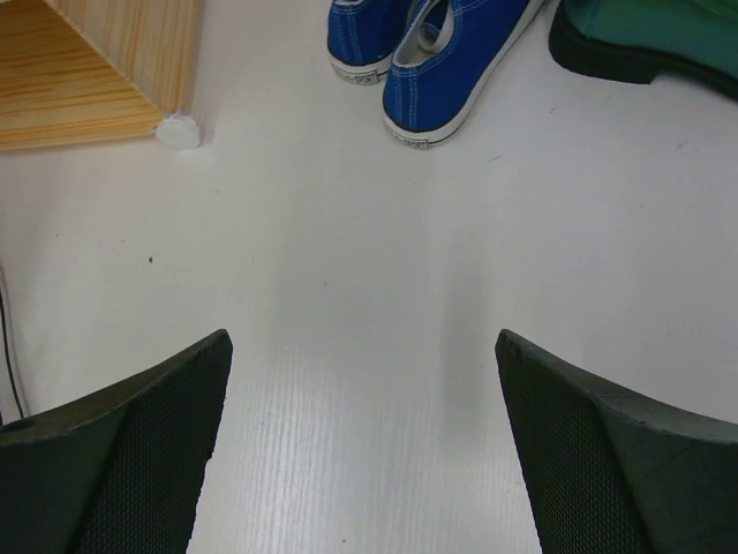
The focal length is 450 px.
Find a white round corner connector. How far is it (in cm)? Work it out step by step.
Position in the image: (178, 132)
Endpoints: (156, 132), (200, 132)
Apparent span = 200 - 156 = 44 px
Real span: about 3.6 cm
Distance = focal length * real span / apparent span = 450 * 3.6 / 44 = 36.8 cm
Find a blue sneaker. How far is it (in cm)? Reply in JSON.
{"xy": [436, 80], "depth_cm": 31.2}
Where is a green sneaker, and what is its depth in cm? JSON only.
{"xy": [629, 40], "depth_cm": 31.7}
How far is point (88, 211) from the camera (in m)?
0.402
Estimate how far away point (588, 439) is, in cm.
8.7
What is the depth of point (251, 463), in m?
0.320
